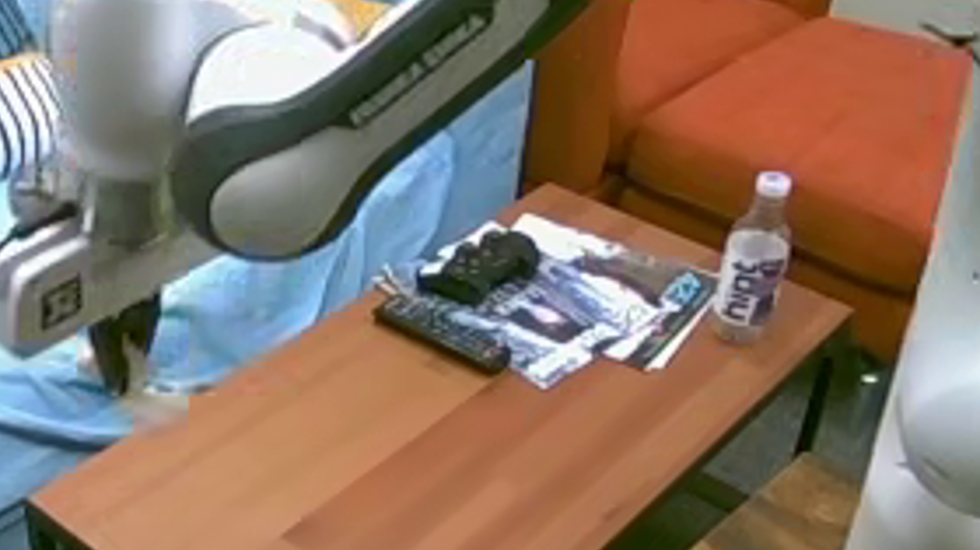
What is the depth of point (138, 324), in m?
0.95
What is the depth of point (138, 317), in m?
0.95
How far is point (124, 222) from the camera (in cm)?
84.2
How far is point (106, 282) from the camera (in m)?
0.89
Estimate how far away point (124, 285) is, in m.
0.91
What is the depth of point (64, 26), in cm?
76.7
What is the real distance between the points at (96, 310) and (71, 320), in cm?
2.0
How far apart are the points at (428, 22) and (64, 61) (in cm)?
22.0
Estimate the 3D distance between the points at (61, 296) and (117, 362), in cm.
10.9
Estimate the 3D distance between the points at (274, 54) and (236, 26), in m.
0.04
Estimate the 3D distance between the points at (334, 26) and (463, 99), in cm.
13.2
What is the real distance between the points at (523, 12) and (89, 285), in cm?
34.0
